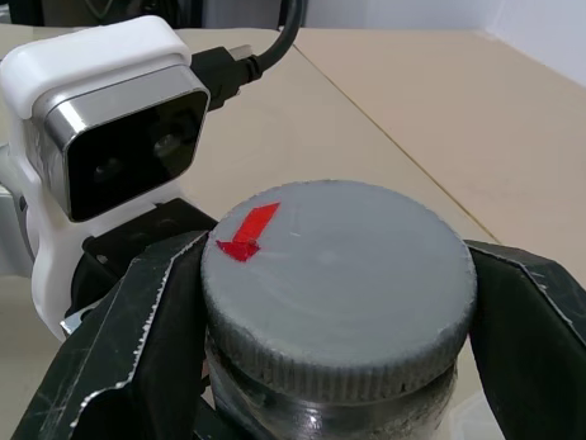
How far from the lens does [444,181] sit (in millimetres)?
459

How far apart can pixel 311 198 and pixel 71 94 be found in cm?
6.1

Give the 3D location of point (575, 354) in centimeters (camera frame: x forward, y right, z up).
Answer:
(6.3, 3.6, -1.7)

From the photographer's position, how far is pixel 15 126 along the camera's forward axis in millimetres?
122

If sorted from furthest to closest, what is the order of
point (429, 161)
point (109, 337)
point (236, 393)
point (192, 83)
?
1. point (429, 161)
2. point (192, 83)
3. point (236, 393)
4. point (109, 337)

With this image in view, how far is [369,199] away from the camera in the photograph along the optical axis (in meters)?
0.100

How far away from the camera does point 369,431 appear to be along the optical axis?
84mm

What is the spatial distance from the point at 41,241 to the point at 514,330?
13.4 cm

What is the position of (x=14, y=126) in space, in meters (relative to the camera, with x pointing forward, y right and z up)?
(0.122, -0.069, 0.023)

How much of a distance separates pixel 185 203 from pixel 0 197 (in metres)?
0.072

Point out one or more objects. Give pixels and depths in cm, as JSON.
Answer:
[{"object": "lid", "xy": [338, 274], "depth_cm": 8.3}]

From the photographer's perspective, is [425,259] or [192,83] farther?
[192,83]

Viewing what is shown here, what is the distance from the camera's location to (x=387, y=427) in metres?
0.084

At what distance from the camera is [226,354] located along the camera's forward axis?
8.2 centimetres

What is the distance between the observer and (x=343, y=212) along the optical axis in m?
0.096

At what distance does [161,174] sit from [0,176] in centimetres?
8.6

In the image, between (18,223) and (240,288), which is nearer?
(240,288)

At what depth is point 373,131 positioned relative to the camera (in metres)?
0.525
